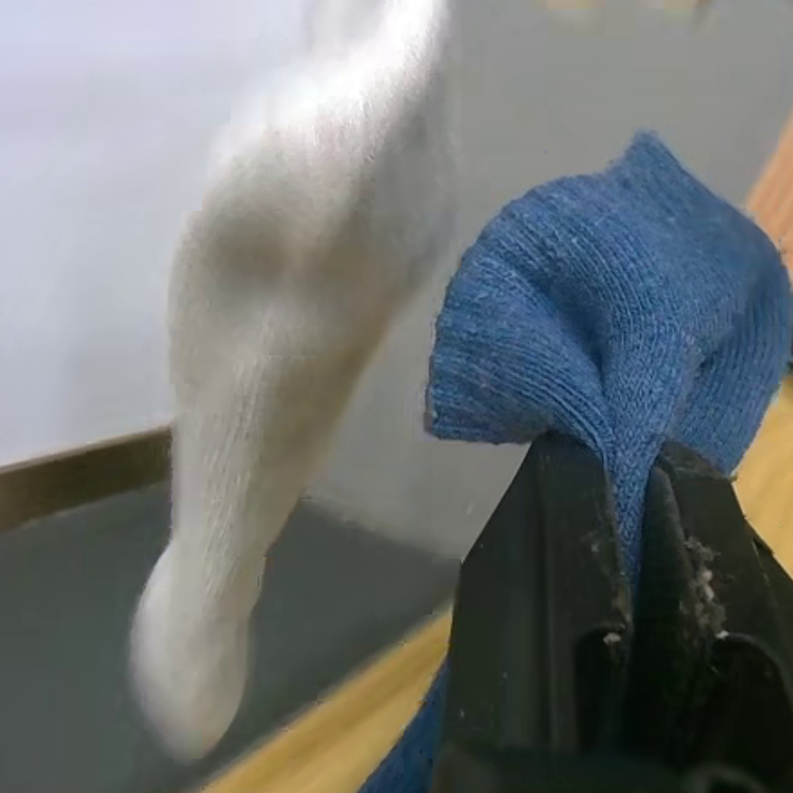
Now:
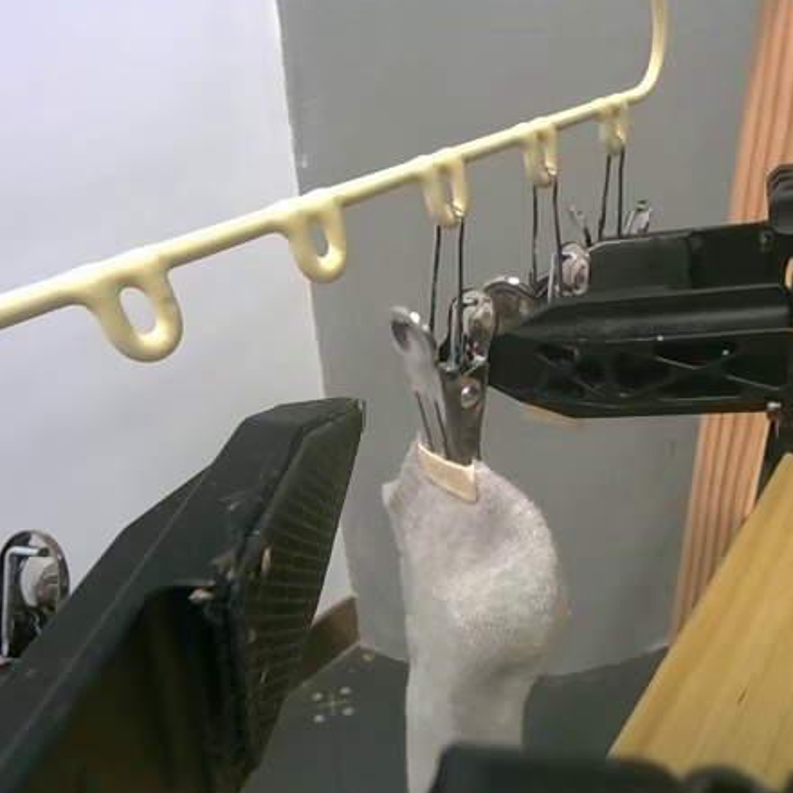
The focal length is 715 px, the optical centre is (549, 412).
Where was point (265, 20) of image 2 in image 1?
out of view
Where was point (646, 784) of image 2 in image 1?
on the gripper
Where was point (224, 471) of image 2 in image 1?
on the gripper
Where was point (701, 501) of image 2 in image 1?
hidden
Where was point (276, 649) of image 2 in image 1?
on the gripper
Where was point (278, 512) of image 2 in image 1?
on the gripper
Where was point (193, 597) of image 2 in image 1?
on the gripper
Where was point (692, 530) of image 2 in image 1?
hidden
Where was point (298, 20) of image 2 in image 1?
out of view
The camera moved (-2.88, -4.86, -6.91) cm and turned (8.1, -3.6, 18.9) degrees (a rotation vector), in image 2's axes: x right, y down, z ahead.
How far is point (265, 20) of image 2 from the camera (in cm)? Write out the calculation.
In image 1: out of view, so can't triangulate
Depth by eye ≈ 76.9 cm
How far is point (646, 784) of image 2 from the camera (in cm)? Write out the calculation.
In image 1: it moves with the camera, so can't triangulate
Depth by eye ≈ 5.5 cm
